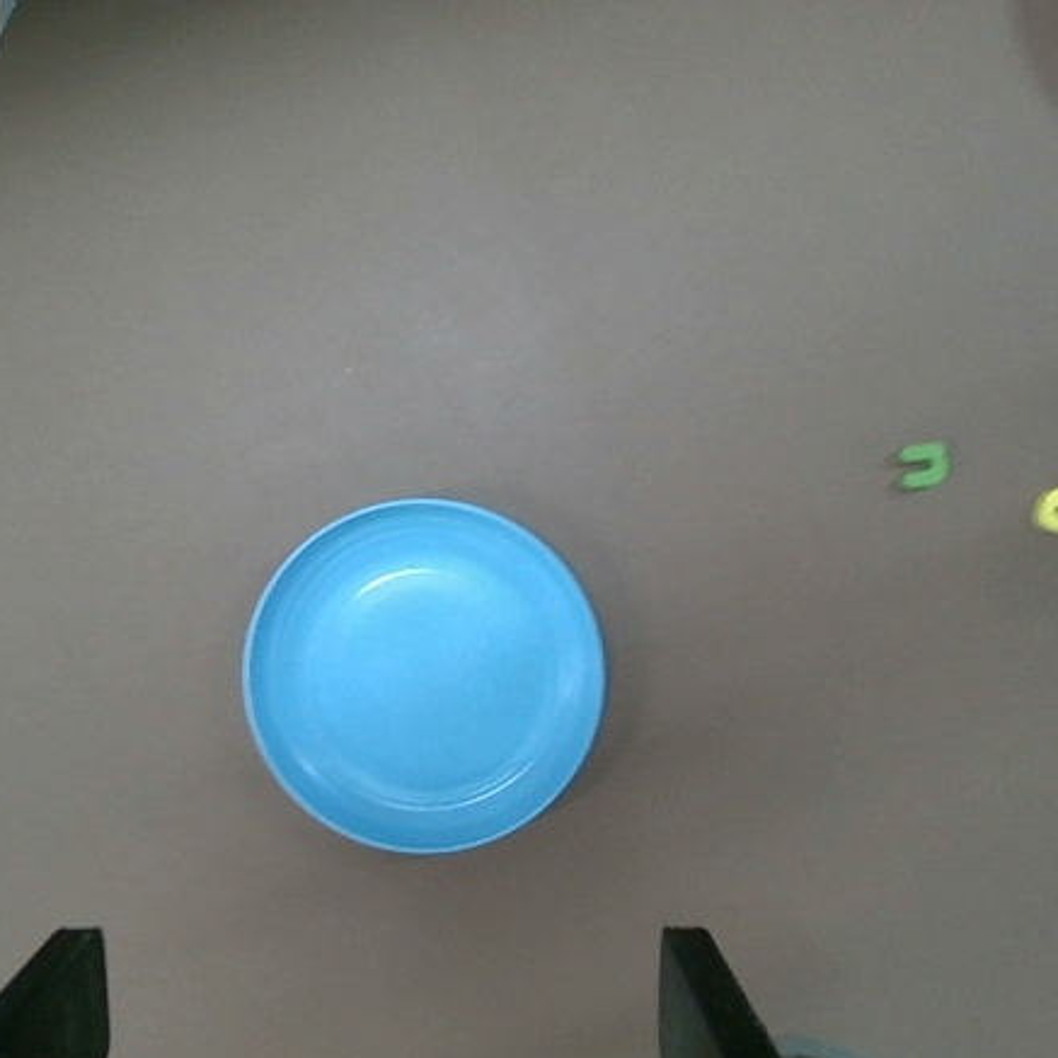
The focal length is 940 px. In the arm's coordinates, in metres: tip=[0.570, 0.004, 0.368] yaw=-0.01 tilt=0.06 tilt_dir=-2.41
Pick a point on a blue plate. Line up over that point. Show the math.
Blue plate: pixel (424, 659)
Spot straight below the gripper: (456, 618)
Gap right in the picture ≈ -0.018 m
Gap up in the picture ≈ -0.023 m
Picture right, in the arm's axes = (cos(yaw), sin(yaw)) = (cos(-0.01), sin(-0.01)) = (1.000, -0.010)
Picture up, in the arm's axes = (-sin(yaw), cos(yaw)) = (0.010, 1.000)
Move = gap right × picture right + gap up × picture up = -0.018 × (1.000, -0.010) + (-0.023) × (0.010, 1.000) = (-0.018, -0.023) m
Target = tip + move = (0.570, 0.004) + (-0.018, -0.023) = (0.552, -0.019) m
Length of the move = √((-0.018)² + (-0.023)²) = 0.029 m
Lined up to begin with (within 0.02 m)? 0.029 ≥ 0.02, so no
